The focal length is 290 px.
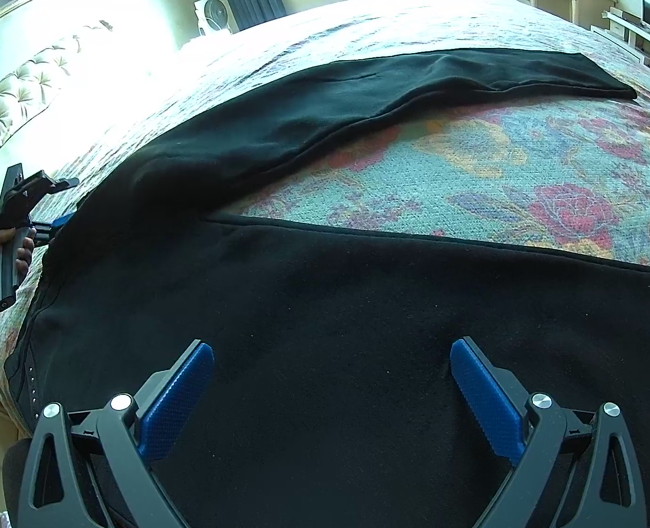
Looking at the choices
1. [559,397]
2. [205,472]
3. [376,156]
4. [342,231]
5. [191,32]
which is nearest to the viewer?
[559,397]

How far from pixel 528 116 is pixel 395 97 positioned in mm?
124

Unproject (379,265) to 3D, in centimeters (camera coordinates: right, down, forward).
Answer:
(2.7, 0.1, 14.5)

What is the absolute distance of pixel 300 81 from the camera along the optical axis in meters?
0.267

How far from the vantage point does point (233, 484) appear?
10.1 cm

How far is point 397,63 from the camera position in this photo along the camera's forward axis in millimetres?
280

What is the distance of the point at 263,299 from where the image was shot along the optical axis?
152 millimetres

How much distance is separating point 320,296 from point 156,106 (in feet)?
2.347

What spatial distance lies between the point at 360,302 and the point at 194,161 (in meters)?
0.173

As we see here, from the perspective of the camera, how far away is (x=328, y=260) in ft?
0.507

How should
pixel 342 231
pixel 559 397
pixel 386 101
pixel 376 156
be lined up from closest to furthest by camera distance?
pixel 559 397 < pixel 342 231 < pixel 376 156 < pixel 386 101

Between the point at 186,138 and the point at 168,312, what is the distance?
0.549ft

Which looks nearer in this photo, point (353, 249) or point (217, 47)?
point (353, 249)

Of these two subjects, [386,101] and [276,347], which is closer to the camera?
[276,347]

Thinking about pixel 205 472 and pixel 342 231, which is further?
pixel 342 231

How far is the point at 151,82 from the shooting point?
949 mm

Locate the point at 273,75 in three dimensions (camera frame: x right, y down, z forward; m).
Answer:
(-0.083, -0.292, 0.378)

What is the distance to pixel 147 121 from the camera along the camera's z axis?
496mm

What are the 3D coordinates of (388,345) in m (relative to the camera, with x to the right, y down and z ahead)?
(0.028, 0.036, 0.121)

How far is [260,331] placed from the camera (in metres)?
0.142

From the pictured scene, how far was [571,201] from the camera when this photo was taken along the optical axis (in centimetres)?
12.9

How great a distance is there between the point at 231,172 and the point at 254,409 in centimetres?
16.9

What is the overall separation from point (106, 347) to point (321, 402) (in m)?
0.172
